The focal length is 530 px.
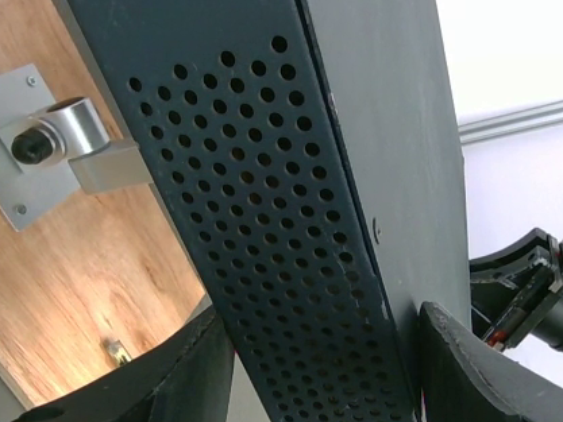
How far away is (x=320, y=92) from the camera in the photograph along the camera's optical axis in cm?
9.7

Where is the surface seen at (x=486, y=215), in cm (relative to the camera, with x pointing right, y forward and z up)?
(36.7, 92.0, -0.7)

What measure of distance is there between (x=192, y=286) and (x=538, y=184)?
64.9cm

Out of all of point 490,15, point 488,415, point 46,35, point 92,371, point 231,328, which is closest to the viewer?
point 488,415

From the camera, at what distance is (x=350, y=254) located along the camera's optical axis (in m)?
0.11

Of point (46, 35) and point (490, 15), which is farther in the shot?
point (490, 15)

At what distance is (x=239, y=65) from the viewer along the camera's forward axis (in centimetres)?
9.8

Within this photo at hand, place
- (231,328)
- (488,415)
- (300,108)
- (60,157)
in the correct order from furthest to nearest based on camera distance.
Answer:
(60,157)
(231,328)
(300,108)
(488,415)

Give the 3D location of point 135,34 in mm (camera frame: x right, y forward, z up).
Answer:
(-27, 101, 32)

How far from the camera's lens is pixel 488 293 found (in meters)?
0.44

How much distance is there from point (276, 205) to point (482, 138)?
919 millimetres

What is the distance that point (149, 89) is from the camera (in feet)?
0.35

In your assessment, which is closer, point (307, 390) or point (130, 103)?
point (130, 103)

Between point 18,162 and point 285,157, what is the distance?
35.8 cm

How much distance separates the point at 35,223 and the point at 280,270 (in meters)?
0.34

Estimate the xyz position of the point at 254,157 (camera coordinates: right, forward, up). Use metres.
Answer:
(-0.005, 0.107, 0.011)

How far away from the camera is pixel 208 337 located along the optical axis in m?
0.12

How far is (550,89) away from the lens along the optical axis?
0.90m

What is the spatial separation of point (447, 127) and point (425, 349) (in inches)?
10.53

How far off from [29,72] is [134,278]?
19.0 cm

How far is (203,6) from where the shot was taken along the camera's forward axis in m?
0.10

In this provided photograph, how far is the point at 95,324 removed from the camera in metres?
0.44

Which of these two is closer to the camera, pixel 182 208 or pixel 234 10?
pixel 234 10
